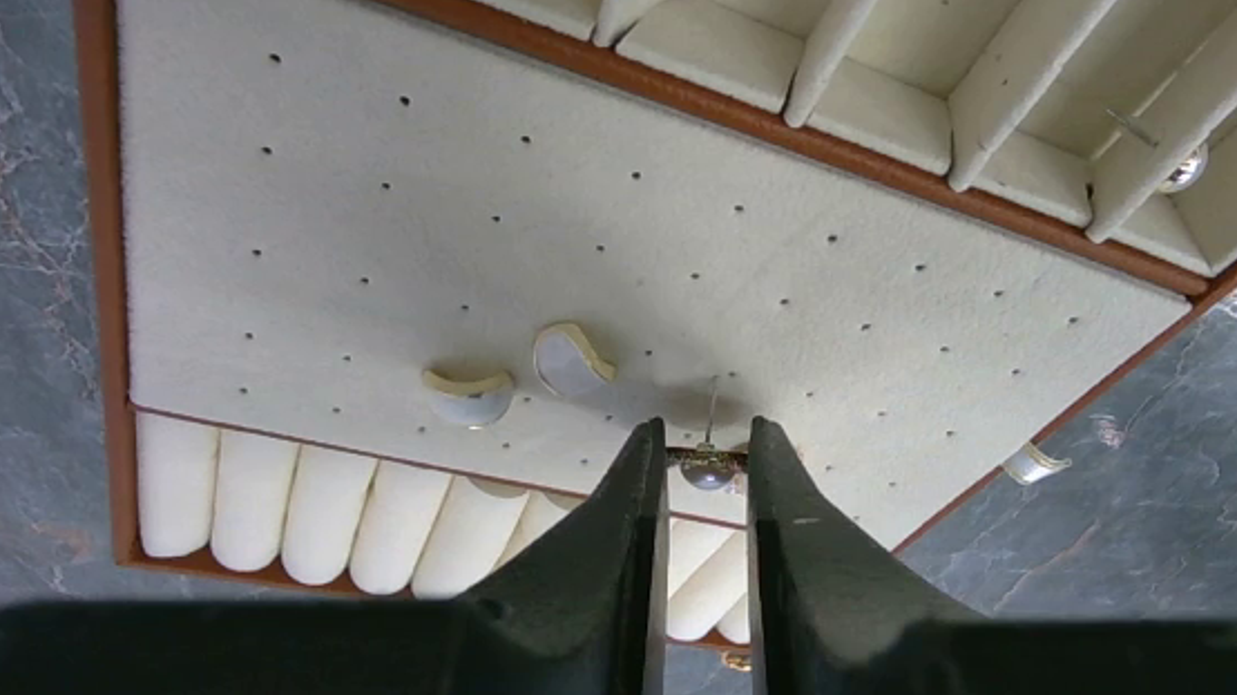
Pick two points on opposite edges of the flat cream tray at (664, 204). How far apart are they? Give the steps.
Actual size: about 14.6 cm
Edges: (123, 158), (987, 468)
Size in the image = sqrt((987 - 123)^2 + (468 - 158)^2) = 918 px
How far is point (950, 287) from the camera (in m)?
0.130
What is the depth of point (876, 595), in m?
0.075
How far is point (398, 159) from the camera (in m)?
0.110
